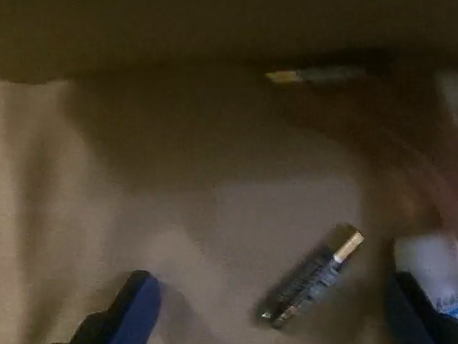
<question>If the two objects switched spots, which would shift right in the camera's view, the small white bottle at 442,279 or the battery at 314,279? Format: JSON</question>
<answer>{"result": "the battery"}</answer>
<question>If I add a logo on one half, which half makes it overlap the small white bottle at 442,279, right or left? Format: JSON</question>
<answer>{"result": "right"}</answer>
